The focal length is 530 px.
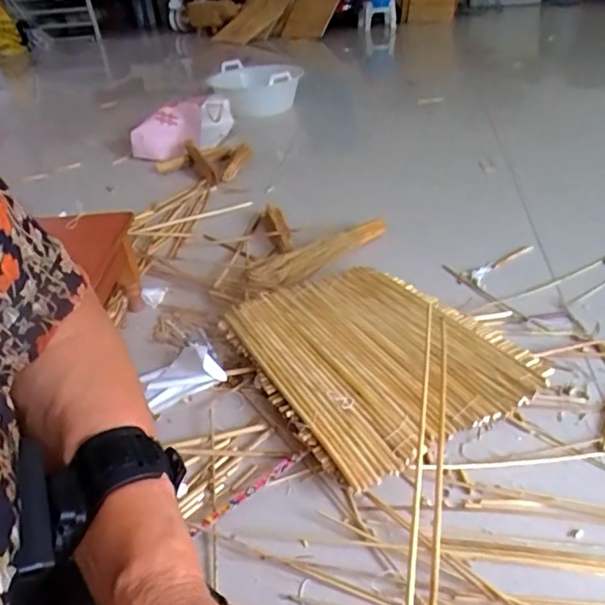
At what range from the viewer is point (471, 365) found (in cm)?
91.4

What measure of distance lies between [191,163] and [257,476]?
122.9 cm

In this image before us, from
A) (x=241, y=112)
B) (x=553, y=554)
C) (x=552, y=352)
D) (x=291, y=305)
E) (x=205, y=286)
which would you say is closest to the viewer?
(x=553, y=554)

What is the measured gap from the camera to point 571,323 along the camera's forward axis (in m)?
1.030

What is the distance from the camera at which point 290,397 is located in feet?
2.907

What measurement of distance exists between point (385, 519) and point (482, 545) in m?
0.130

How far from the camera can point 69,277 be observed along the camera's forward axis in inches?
13.02

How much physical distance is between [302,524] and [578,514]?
378mm

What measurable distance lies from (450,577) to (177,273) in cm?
87.9

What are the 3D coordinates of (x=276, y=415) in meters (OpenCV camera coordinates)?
(-0.043, 0.191, 0.903)

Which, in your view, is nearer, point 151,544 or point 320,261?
point 151,544

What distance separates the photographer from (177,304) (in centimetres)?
119.6

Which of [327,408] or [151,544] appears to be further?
[327,408]

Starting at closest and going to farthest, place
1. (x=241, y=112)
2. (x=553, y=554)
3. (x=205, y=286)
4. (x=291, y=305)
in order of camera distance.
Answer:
(x=553, y=554) → (x=291, y=305) → (x=205, y=286) → (x=241, y=112)

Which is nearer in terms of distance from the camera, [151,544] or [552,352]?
[151,544]

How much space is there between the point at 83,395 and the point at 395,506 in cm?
57.4

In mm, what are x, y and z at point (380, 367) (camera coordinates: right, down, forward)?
(137, 114, 942)

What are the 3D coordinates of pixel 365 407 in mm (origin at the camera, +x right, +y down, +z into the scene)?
(101, 168, 853)

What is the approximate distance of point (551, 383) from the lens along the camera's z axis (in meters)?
0.901

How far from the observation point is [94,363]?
12.34 inches

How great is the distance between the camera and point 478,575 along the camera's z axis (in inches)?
26.53

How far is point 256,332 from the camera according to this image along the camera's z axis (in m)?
1.021

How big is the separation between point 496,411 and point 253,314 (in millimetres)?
485
